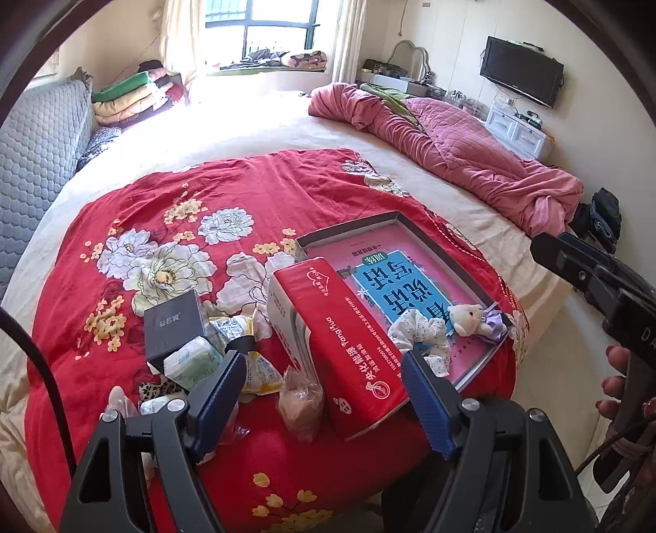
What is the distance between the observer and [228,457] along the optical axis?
0.201 m

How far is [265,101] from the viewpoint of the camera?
1242mm

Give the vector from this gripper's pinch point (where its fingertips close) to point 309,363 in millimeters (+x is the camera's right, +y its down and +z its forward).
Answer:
(-14, 36, 95)

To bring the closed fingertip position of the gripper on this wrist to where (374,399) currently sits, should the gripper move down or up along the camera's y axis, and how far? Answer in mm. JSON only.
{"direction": "down", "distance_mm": 55}

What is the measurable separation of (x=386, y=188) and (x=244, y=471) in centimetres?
63.0

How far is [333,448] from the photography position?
0.739 ft

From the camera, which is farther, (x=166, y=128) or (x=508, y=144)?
(x=508, y=144)

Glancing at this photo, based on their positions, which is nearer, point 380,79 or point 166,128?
point 166,128

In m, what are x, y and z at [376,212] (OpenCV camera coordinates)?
(0.105, -0.151, 0.490)

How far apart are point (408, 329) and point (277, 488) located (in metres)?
0.241

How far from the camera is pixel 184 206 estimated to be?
451 millimetres

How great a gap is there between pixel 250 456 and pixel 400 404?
0.159m

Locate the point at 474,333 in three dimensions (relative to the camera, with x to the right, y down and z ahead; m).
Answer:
(0.217, 0.068, 0.317)

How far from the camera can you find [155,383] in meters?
0.234

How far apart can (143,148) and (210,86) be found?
1.904 metres

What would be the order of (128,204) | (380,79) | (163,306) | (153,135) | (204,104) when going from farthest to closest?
(380,79) > (204,104) > (153,135) > (128,204) > (163,306)

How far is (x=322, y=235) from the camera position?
15.60 inches

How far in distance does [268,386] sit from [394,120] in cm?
99.1

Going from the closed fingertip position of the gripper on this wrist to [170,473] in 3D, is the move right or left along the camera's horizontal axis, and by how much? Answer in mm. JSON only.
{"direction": "left", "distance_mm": 40}

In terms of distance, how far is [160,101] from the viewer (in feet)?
3.575

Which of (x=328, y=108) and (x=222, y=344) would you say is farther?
(x=328, y=108)

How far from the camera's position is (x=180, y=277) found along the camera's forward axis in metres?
0.340

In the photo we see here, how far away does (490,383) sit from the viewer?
0.293 m

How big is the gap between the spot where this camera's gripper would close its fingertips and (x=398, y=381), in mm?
104

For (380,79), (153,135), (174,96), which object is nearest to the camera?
(153,135)

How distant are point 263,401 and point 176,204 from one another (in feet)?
1.462

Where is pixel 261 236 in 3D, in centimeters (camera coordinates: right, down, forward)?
(-10.9, -8.5, 41.3)
